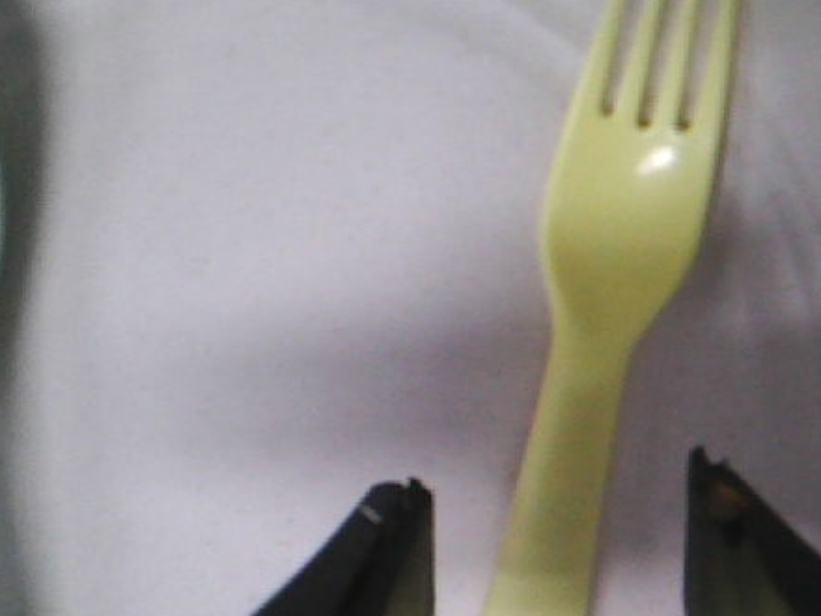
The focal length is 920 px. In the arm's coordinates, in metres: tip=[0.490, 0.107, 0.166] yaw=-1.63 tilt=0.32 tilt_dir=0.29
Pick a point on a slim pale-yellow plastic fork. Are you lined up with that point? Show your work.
Slim pale-yellow plastic fork: pixel (644, 133)
Going straight down, the gripper lands at: (580, 481)
Gap right in the image ≈ 0.012 m
Gap up in the image ≈ 0.055 m
Image right, in the arm's axes = (cos(yaw), sin(yaw)) = (cos(-1.63), sin(-1.63)) = (-0.059, -0.998)
Image up, in the arm's axes = (-sin(yaw), cos(yaw)) = (0.998, -0.059)
Move = gap right × image right + gap up × image up = 0.012 × (-0.059, -0.998) + 0.055 × (0.998, -0.059) = (0.054, -0.015) m
Goal = tip + move = (0.490, 0.107) + (0.054, -0.015) = (0.544, 0.092) m
Length of the move = √(0.054² + (-0.015)²) = 0.056 m
Lined up (within 0.02 m)? 0.056 ≥ 0.02, so no
